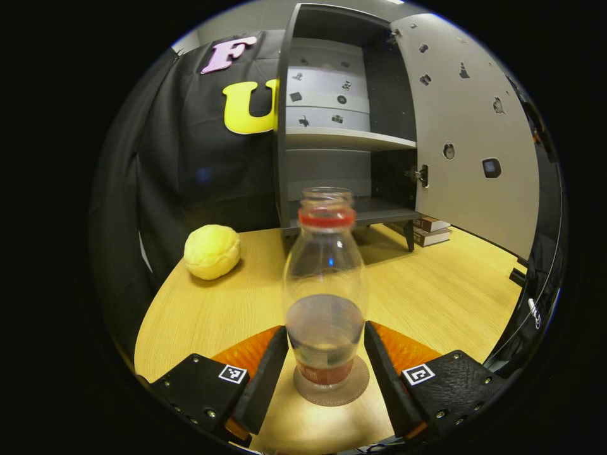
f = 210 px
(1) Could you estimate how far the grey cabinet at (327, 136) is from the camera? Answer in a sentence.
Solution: Its depth is about 36.8 cm.
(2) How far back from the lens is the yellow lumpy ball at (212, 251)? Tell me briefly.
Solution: 41.7 cm or so.
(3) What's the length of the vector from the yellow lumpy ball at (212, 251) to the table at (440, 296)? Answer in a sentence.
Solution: That's roughly 50.5 cm.
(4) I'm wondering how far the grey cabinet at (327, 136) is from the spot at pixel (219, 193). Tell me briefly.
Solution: Looks like 56.2 cm.
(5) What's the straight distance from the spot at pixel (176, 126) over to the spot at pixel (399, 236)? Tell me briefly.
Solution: Best guess: 104.5 cm.
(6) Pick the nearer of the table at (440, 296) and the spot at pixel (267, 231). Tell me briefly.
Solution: The table at (440, 296).
